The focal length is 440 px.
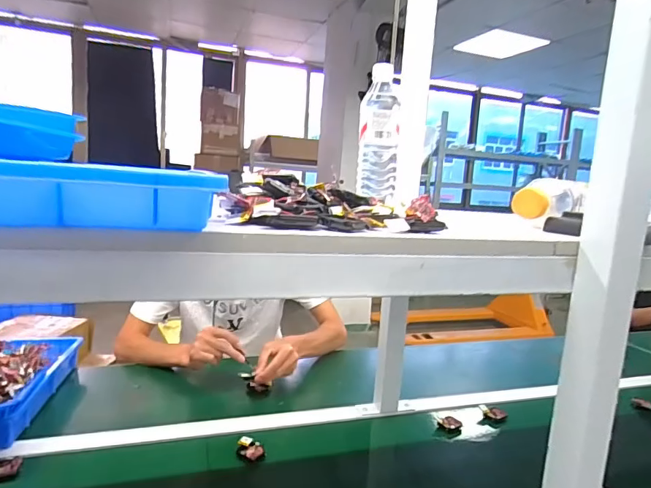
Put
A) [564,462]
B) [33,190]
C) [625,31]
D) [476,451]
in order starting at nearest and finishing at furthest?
1. [33,190]
2. [625,31]
3. [564,462]
4. [476,451]

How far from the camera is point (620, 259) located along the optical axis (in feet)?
1.39

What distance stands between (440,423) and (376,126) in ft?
1.85

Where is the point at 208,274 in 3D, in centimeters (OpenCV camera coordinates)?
(-9.2, 2.4, 35.2)

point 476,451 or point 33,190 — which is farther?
point 476,451

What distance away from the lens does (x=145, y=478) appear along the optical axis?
2.354 feet

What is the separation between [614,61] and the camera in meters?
0.42

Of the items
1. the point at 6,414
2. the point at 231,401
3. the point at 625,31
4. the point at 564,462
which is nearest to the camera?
the point at 625,31

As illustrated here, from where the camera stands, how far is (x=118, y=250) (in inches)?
12.70

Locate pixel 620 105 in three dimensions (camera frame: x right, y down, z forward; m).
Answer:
(0.277, -0.130, 0.417)

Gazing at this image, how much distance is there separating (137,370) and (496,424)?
0.79 meters

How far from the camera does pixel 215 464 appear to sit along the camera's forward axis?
708mm

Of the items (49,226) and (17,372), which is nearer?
(49,226)

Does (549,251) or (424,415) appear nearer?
(549,251)

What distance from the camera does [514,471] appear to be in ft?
2.57

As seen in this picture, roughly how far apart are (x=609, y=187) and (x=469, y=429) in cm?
64.3

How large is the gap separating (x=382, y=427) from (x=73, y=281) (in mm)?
732

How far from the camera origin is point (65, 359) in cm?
92.3

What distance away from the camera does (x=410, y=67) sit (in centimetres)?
80.5

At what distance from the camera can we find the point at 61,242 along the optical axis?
30.9 cm

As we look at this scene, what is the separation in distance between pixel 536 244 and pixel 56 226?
42.7cm

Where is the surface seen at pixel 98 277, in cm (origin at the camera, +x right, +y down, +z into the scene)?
(-16.7, 2.4, 32.7)

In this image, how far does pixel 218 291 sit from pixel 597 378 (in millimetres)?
383
